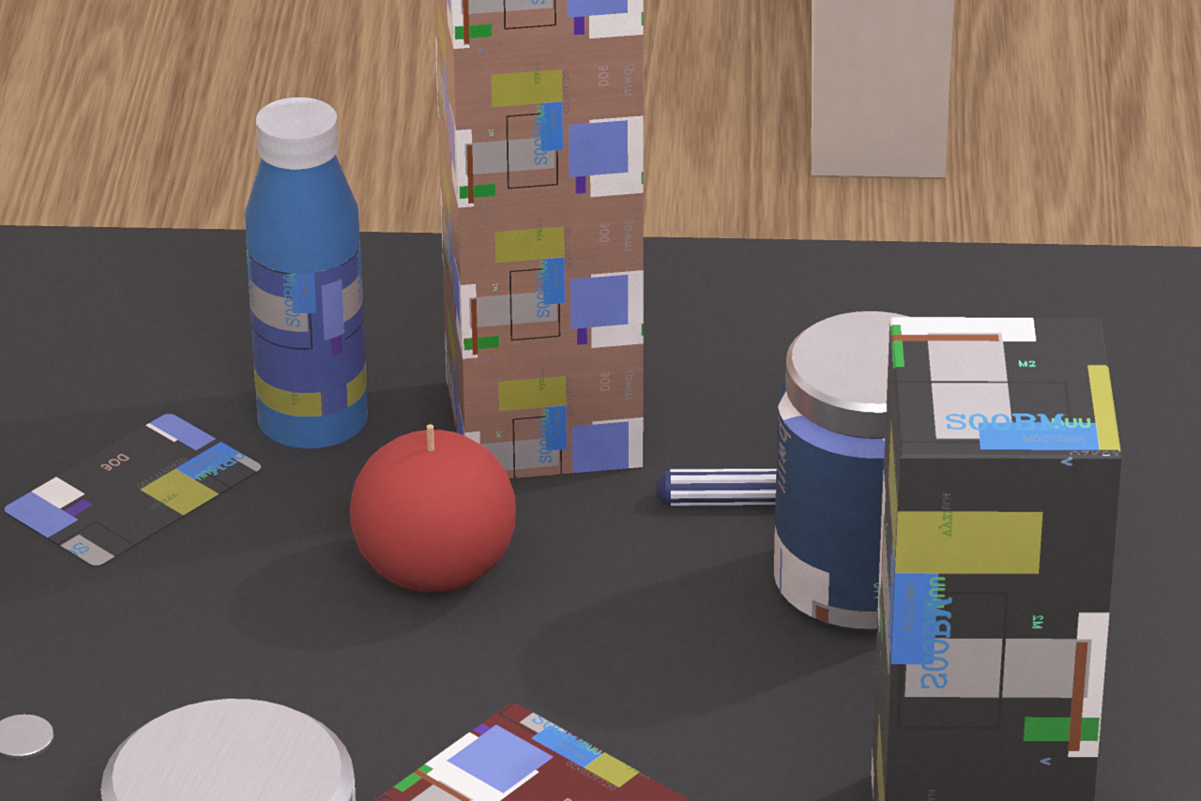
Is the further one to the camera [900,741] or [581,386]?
[581,386]

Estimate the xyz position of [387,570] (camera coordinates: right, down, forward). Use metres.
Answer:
(-0.077, 0.062, 1.550)

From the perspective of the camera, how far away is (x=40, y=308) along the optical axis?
5.661ft

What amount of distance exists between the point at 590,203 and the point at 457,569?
143mm

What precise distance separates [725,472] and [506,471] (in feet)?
0.278

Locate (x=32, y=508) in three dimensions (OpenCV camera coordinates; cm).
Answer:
(-21.5, 4.1, 161.3)

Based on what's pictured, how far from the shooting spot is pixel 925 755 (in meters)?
1.379

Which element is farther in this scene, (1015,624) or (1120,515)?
(1120,515)

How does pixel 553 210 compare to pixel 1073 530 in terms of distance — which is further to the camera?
pixel 553 210

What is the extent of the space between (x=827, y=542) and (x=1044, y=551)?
202mm

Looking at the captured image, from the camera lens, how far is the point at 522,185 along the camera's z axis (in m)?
1.552

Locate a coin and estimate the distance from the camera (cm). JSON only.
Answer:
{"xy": [24, 736], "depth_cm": 150.1}

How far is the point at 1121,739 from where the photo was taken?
4.919ft

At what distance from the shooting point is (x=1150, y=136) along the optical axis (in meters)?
3.468

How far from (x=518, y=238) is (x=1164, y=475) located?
26.9cm

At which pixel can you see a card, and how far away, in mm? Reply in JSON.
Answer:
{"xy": [132, 490], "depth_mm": 1622}

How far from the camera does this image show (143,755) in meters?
1.441

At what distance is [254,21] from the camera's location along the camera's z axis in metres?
3.628

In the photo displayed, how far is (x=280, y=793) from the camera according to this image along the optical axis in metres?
1.424
